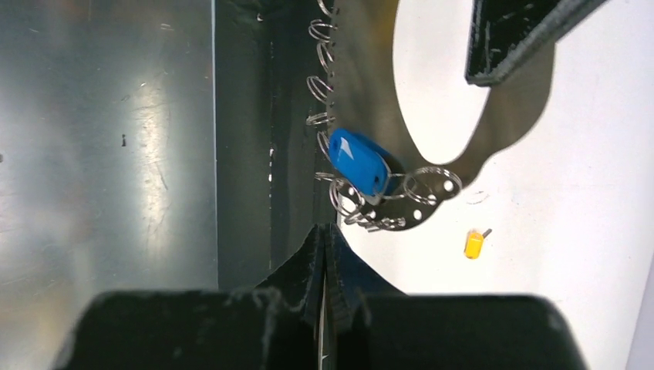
[request] Where along the depth axis is the surface at (x=618, y=65), counting from the camera?
A) 55.8 cm
B) 96.6 cm
[reply] A)
[request] The metal plate seen at (x=108, y=154) and the blue-headed key seen at (x=359, y=163): distance?
A) 56.1 cm
B) 93.6 cm
C) 156.1 cm
D) 33.7 cm
[reply] D)
[request] Find the distance between the blue-headed key seen at (x=359, y=163) and the camera.
A) 16.8 cm
B) 73.8 cm
C) 35.2 cm
[reply] A)
